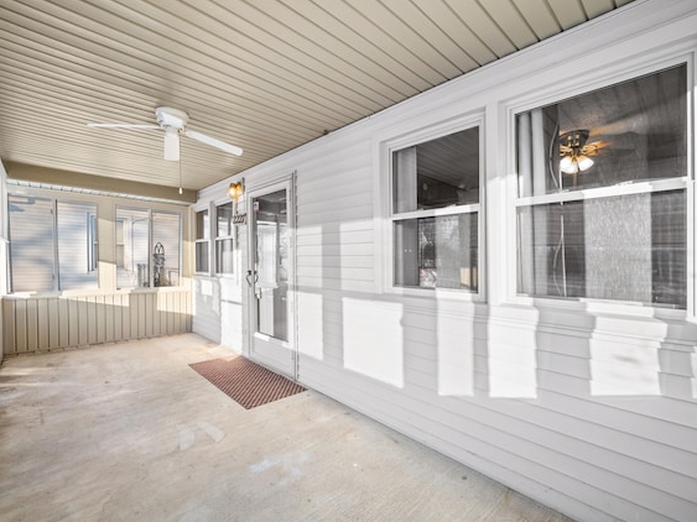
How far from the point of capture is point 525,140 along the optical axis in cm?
216

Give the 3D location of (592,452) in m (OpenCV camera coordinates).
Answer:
(1.32, 1.03, 1.81)

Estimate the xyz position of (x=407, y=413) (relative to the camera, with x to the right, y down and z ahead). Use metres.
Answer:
(0.48, 1.23, 2.72)

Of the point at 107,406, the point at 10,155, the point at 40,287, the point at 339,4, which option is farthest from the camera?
the point at 40,287

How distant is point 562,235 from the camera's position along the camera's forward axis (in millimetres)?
2005

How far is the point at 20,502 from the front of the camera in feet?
6.61

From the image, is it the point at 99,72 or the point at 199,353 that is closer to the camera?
the point at 99,72

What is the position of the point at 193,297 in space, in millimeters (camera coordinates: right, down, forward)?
(-2967, 701, 6545)

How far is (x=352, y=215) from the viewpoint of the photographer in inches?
126

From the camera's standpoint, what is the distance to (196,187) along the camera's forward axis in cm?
603

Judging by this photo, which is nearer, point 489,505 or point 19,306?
point 489,505

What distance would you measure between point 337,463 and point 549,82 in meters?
2.81

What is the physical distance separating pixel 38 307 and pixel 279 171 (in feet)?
14.2

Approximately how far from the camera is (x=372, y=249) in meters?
3.02

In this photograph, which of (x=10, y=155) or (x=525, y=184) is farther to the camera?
(x=10, y=155)

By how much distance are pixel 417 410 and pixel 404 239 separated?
4.52 ft

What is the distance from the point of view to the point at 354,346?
10.4ft

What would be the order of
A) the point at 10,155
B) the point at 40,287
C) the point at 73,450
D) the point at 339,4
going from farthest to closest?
the point at 40,287, the point at 10,155, the point at 73,450, the point at 339,4

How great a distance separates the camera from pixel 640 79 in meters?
1.75

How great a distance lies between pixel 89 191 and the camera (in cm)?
546

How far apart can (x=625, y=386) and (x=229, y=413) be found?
9.82 ft

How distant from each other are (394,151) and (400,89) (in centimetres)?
51

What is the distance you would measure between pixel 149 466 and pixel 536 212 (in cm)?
309
